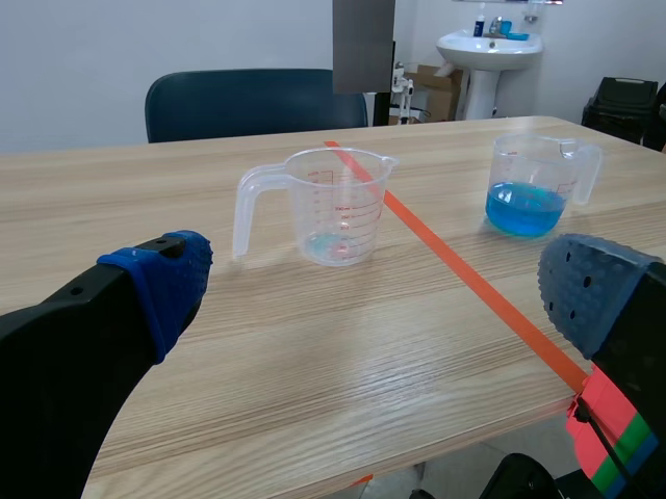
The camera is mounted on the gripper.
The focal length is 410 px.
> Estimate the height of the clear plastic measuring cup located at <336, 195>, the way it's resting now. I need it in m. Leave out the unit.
0.086
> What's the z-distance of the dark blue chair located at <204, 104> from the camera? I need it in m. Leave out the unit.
0.773
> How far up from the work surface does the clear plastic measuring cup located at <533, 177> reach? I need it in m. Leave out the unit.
0.084
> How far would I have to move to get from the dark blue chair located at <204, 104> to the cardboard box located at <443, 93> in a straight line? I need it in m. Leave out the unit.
2.260
